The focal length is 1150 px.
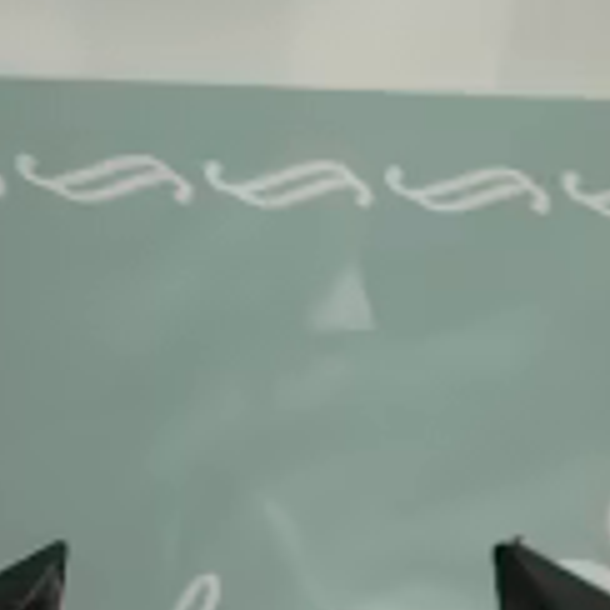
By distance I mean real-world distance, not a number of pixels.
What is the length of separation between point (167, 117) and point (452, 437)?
0.094 meters

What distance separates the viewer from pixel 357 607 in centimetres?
26.7

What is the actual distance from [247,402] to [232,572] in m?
0.042

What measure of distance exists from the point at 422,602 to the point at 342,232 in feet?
0.300

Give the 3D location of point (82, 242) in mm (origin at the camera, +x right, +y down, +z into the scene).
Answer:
(-46, -13, 235)

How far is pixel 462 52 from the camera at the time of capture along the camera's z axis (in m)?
0.233

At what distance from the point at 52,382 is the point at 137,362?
19 mm

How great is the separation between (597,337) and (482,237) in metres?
0.035

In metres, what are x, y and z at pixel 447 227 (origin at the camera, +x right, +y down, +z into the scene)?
(0.030, -0.016, 0.244)

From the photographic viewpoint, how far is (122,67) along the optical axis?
0.227 meters

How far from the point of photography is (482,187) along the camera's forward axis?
24.2 cm

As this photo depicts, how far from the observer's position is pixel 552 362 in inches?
10.02

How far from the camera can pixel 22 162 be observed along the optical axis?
230 millimetres

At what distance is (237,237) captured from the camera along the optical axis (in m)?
0.239

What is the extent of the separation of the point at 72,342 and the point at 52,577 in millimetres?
73

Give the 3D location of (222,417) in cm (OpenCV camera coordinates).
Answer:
(-1.8, 2.5, 24.9)

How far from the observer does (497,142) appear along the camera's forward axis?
0.239 m

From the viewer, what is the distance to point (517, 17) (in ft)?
0.760
